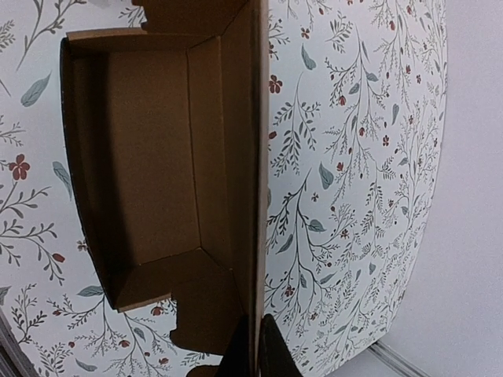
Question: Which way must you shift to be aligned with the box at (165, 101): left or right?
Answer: Left

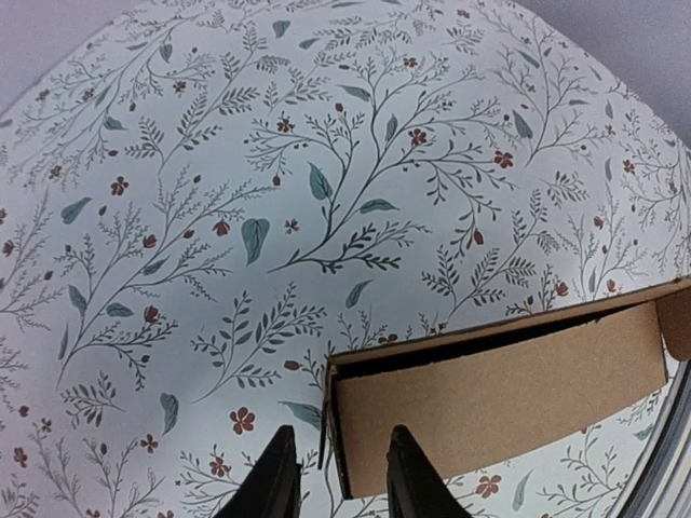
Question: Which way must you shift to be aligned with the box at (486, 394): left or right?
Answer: Right

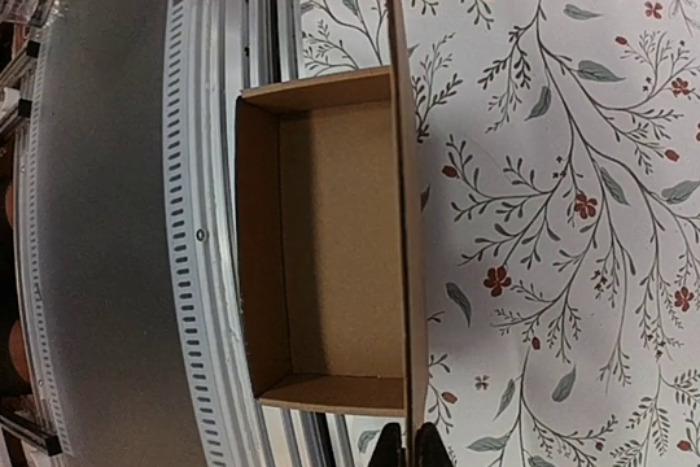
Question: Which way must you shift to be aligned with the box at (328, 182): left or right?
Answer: Left

